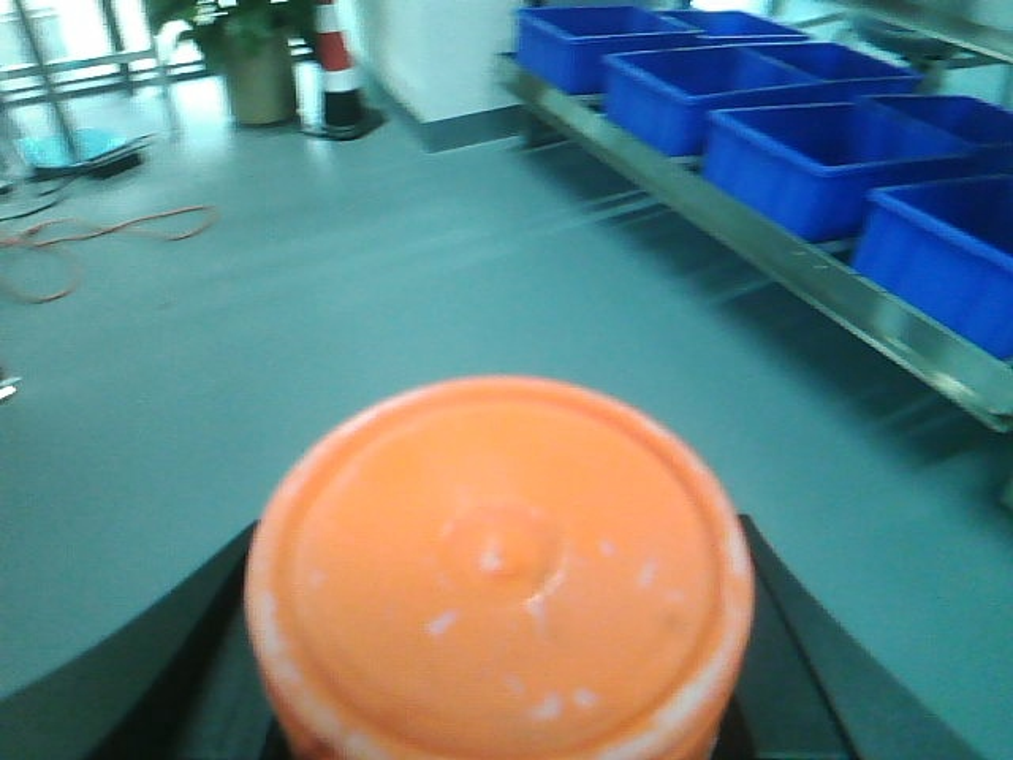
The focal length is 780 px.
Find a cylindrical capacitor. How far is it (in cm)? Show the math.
Position in the image: (497, 556)
Edge pixels: (247, 568), (751, 568)
Size in pixels = 751 - 247 = 504 px
True size: about 6.3 cm
Depth = focal length * true size / size in pixels = 780 * 6.3 / 504 = 9.8 cm
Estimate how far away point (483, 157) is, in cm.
263.3
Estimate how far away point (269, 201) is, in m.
2.40
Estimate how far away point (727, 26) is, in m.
2.43
